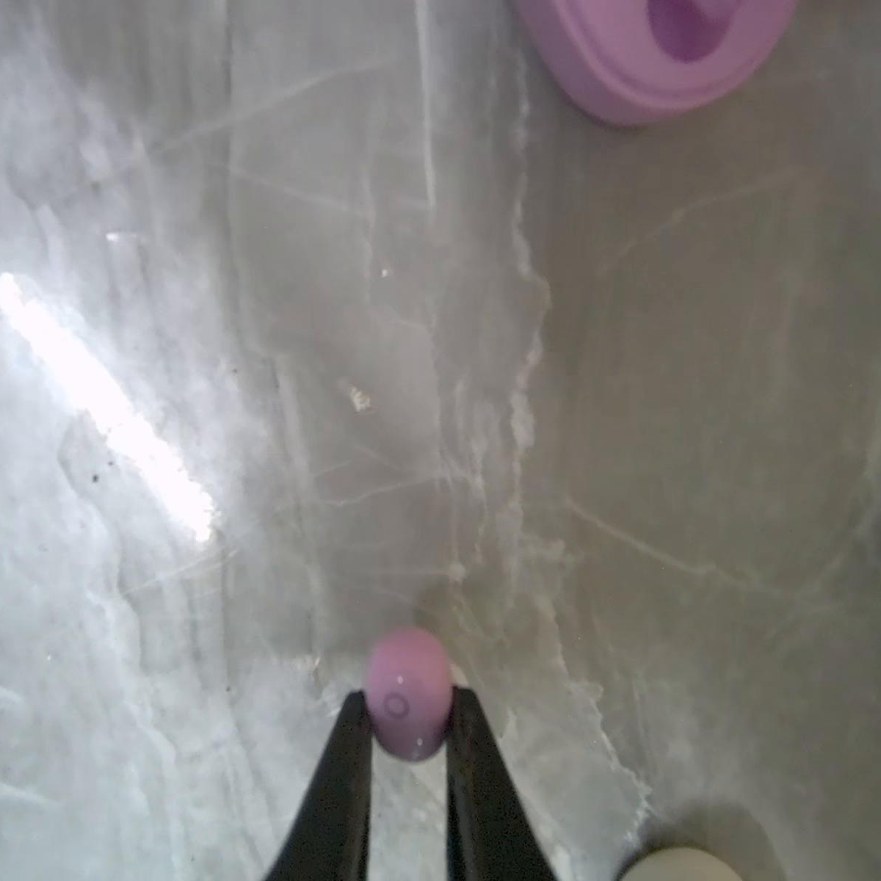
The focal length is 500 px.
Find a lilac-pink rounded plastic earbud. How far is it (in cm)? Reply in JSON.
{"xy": [409, 668], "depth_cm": 8.7}
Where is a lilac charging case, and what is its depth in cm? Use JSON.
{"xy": [644, 59], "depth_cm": 7.3}
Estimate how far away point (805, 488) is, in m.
0.12
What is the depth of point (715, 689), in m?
0.12
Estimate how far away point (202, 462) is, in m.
0.10
